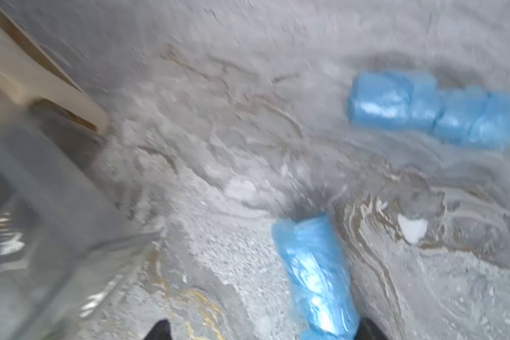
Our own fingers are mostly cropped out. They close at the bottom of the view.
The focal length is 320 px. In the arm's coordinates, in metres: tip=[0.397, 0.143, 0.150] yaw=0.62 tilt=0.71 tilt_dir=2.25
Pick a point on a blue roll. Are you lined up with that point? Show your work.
Blue roll: at (321, 302)
Where the gripper would land if lowered straight down: (277, 282)
Offset right in the image ≈ 0.028 m
Offset up in the image ≈ -0.007 m
Image right, in the arm's axes = (cos(yaw), sin(yaw)) = (cos(0.62), sin(0.62)) = (0.814, 0.581)
Image up, in the arm's axes = (-sin(yaw), cos(yaw)) = (-0.581, 0.814)
Move = offset right × image right + offset up × image up = 0.028 × (0.814, 0.581) + (-0.007) × (-0.581, 0.814) = (0.027, 0.011) m
New position = tip + move = (0.397, 0.143) + (0.027, 0.011) = (0.424, 0.154) m
Distance to move = √(0.027² + 0.011²) = 0.029 m
Lined up (within 0.02 m)? 0.029 ≥ 0.02, so no
